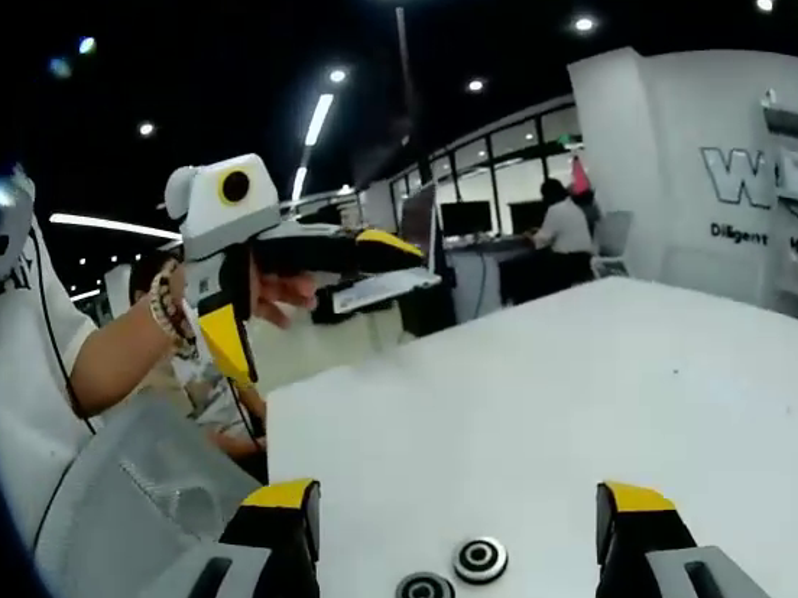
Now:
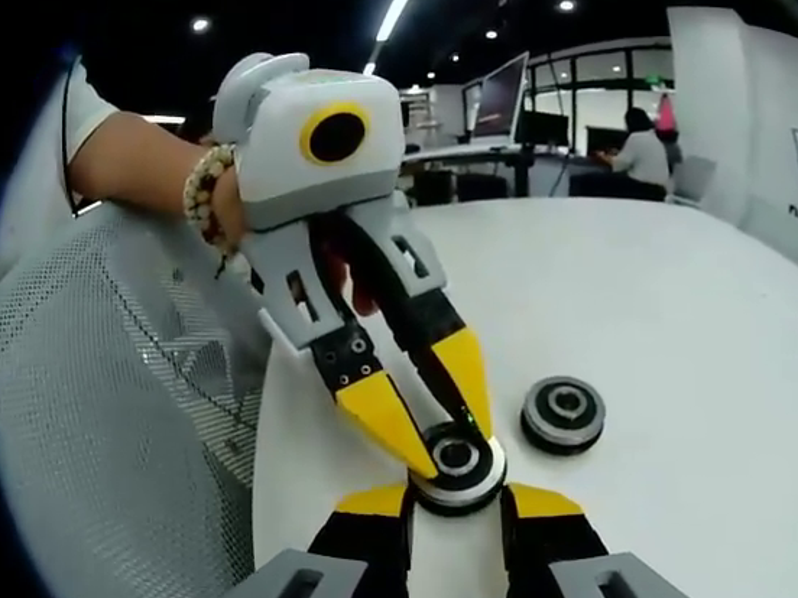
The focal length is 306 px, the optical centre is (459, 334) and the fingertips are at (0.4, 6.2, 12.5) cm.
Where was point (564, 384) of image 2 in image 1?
[476, 543]
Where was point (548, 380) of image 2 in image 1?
[465, 542]
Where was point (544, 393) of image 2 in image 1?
[463, 550]
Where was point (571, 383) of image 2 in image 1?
[481, 540]
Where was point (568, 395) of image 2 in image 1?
[479, 550]
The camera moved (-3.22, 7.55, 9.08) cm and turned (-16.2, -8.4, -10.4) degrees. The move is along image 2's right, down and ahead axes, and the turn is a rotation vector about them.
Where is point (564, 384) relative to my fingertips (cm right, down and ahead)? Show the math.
Match in image 1: (476, 543)
Lens distortion: too large to triangulate
Depth ≈ 15.1 cm
Right of the camera ≈ 5.5 cm
Down from the camera ≈ 2.6 cm
From the fingertips = (right, down, depth) − fingertips = (5.5, 2.6, 15.1) − (0.4, 6.2, 12.5) = (5.1, -3.6, 2.6) cm
Would the fingertips close on that exact spot? no
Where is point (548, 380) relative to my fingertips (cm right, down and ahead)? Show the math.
Match in image 1: (465, 542)
Lens distortion: too large to triangulate
Depth ≈ 15.4 cm
Right of the camera ≈ 4.7 cm
Down from the camera ≈ 2.4 cm
From the fingertips = (right, down, depth) − fingertips = (4.7, 2.4, 15.4) − (0.4, 6.2, 12.5) = (4.3, -3.8, 2.9) cm
Would the fingertips close on that exact spot? no
